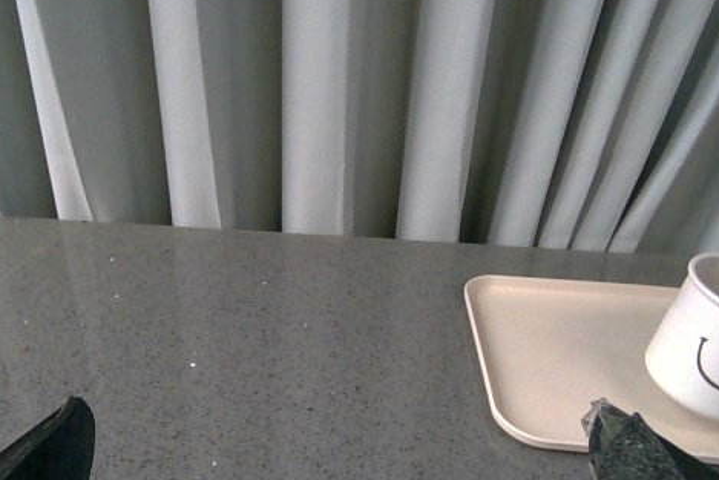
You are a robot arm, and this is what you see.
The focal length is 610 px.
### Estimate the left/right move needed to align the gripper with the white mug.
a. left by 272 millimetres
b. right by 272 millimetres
b.

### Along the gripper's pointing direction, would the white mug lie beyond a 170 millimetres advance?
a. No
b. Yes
b.

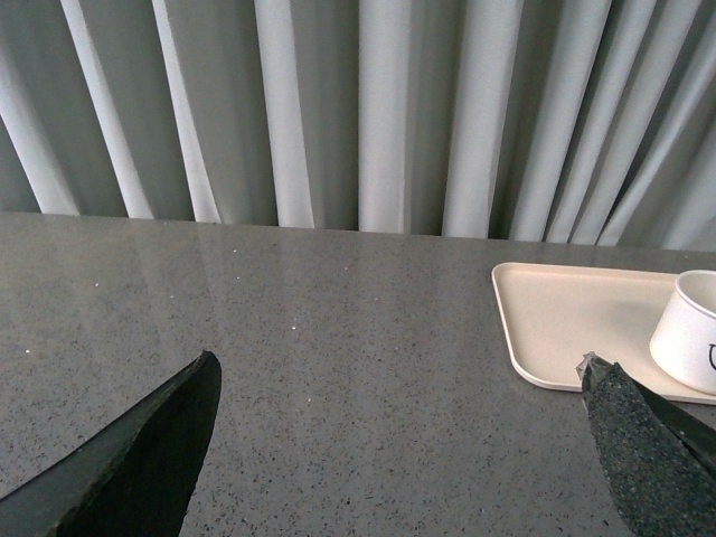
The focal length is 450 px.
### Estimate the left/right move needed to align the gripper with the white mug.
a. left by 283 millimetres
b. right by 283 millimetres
b.

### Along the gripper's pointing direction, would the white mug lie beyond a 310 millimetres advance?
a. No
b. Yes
a.

